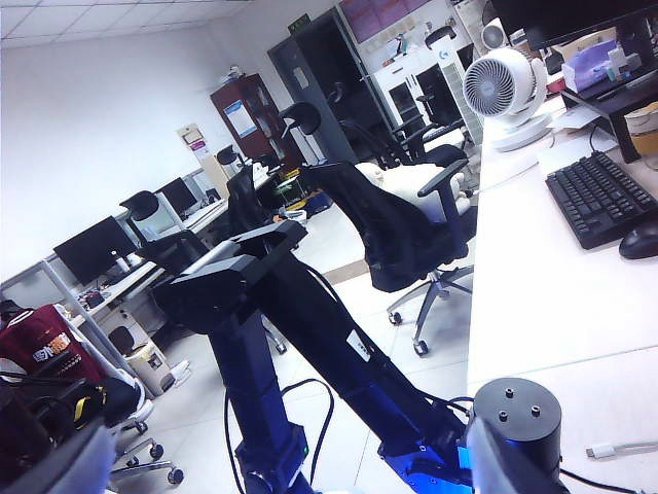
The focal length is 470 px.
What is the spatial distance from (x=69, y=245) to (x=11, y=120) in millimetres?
947

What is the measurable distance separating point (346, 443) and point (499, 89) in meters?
1.352

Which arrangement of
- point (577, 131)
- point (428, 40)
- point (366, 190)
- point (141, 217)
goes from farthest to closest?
point (428, 40), point (141, 217), point (366, 190), point (577, 131)

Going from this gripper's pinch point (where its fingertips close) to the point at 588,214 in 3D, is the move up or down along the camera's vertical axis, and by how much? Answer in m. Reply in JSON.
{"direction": "up", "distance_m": 0.093}

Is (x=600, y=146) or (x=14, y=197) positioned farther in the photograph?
(x=14, y=197)

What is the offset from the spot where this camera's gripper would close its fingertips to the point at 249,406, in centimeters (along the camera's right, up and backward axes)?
(-8.4, -13.7, -41.3)

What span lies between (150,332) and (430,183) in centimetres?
271.3

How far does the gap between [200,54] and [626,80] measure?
16.598 ft

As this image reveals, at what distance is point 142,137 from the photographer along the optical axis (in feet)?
13.410

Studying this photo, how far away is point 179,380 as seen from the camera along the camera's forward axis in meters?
3.215

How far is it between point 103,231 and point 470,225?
2.581m

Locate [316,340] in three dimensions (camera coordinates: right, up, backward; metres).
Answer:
(-0.018, -0.088, -0.435)

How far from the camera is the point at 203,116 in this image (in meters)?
4.974

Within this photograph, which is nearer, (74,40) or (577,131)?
(577,131)

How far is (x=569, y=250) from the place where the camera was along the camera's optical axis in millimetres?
842

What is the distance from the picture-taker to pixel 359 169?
6.238 feet

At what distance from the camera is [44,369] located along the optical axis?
217.5 cm

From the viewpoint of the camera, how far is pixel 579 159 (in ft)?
3.759

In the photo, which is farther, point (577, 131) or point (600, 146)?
point (577, 131)

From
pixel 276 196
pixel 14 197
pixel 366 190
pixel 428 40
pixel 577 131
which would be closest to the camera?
pixel 577 131

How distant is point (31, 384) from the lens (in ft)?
6.742

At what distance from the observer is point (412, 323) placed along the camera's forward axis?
7.501 ft

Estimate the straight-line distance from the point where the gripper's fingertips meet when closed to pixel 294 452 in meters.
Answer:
0.497

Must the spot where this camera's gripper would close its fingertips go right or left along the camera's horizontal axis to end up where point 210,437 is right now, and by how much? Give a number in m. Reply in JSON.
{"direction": "left", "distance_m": 0.625}

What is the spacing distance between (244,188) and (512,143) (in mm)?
2443

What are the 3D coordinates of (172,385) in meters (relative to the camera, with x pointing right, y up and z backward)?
(-1.105, -0.949, -3.188)

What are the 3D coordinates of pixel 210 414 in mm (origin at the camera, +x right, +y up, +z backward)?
(-693, -937, -2609)
